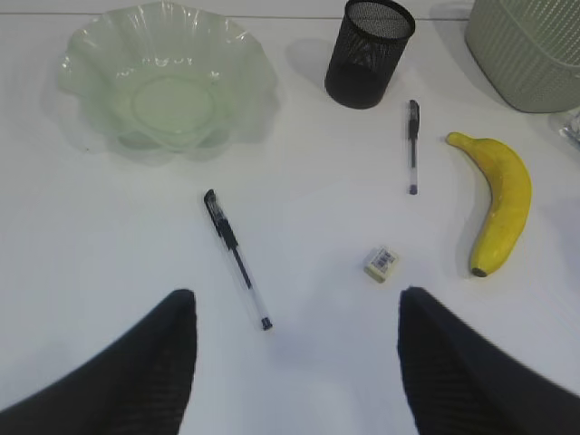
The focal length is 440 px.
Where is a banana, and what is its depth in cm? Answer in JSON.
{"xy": [502, 167], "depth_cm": 50.7}
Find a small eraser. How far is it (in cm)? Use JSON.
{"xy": [383, 258], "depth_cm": 43.9}
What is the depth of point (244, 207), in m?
0.456
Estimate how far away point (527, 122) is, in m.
0.611
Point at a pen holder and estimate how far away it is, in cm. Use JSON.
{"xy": [373, 45], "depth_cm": 49.0}
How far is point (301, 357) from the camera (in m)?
0.384
